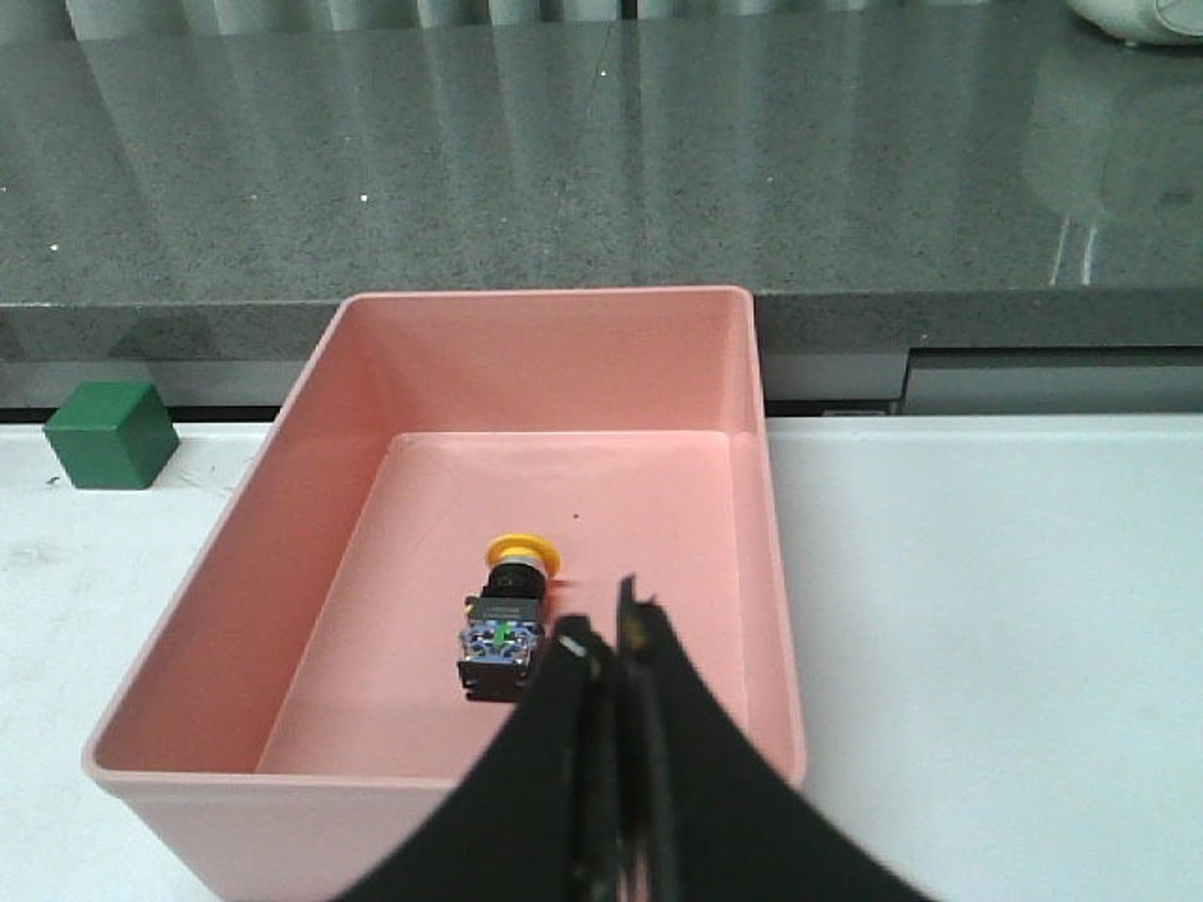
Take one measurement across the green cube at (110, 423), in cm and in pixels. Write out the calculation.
True size ~ 6.5 cm
Opposite edges: (110, 382), (110, 487)
Size in pixels = 487 - 382 = 105 px
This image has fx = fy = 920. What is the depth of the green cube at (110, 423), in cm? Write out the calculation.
Depth = focal length * true size / size in pixels = 920 * 6.5 / 105 = 57.0 cm
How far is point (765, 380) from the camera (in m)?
0.594
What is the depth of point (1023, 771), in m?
0.393
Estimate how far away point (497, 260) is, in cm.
59.0
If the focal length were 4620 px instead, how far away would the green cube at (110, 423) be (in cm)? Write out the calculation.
Depth = focal length * true size / size in pixels = 4620 * 6.5 / 105 = 286.0 cm
